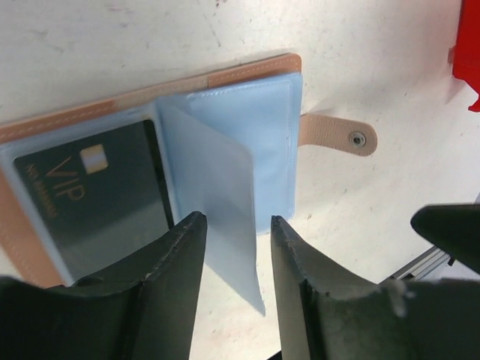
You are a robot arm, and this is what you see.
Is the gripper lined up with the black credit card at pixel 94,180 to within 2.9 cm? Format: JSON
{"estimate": false}
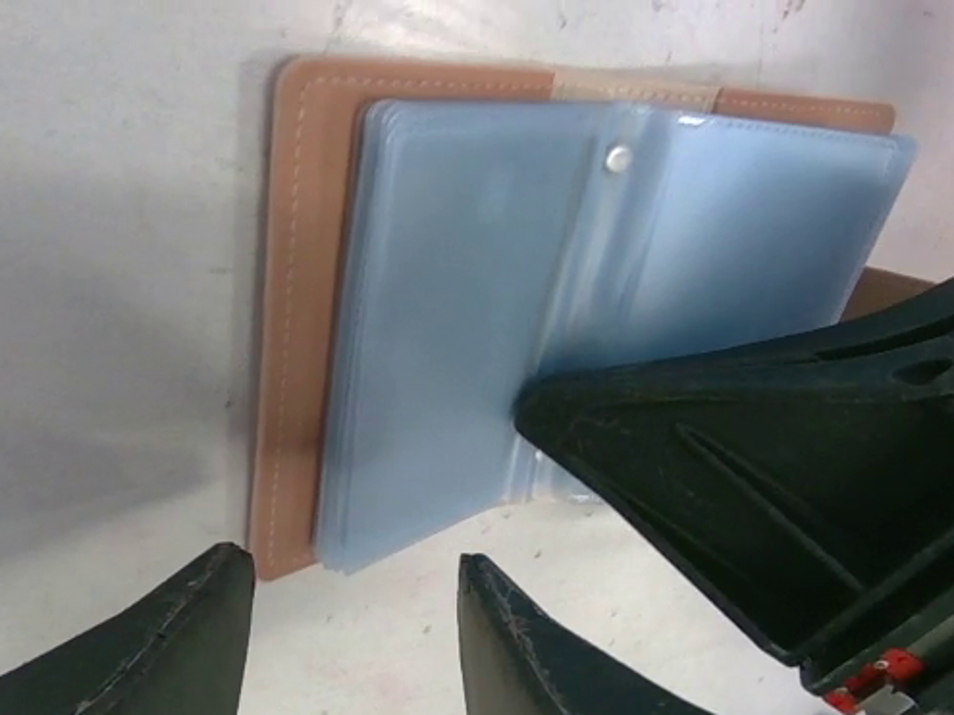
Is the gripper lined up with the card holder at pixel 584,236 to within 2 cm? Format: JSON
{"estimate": false}
